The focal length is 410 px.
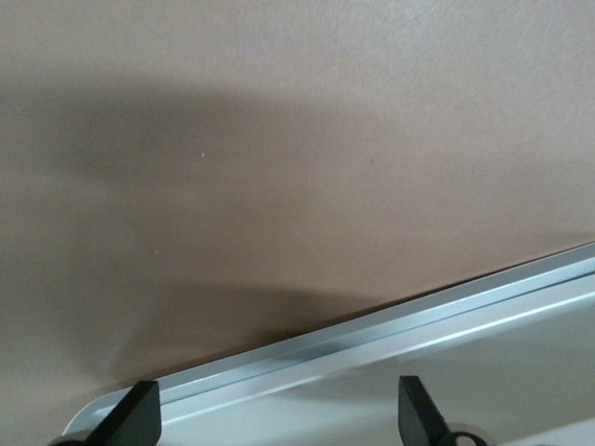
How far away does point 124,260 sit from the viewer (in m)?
0.18

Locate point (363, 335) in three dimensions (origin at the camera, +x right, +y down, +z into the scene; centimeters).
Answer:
(3.0, 5.2, 18.3)

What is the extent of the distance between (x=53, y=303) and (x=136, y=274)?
1.69 inches

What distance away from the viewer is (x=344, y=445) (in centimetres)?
18.4

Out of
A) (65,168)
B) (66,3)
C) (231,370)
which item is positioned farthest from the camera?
(231,370)

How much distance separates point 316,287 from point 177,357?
0.08 meters

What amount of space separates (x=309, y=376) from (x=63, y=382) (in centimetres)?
12.8

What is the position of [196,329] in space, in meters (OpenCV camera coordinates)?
(-0.049, 0.052, 0.195)

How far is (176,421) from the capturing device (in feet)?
0.61

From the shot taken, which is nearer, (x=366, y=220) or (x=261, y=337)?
(x=366, y=220)

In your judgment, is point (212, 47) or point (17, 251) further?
point (17, 251)

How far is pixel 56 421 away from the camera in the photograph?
21.6 cm

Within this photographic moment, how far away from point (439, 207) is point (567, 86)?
6.6cm

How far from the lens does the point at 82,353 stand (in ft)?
0.65

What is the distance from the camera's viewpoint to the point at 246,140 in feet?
0.52

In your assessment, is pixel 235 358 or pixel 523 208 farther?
pixel 235 358

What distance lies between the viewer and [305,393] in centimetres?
18.4

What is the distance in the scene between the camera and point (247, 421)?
0.19 meters

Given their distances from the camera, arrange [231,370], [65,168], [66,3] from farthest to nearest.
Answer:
1. [231,370]
2. [65,168]
3. [66,3]

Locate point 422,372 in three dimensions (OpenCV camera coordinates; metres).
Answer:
(0.056, 0.067, 0.177)

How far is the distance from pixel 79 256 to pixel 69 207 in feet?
0.07

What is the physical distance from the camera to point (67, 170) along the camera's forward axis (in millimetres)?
162

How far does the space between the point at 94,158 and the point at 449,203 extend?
0.15m
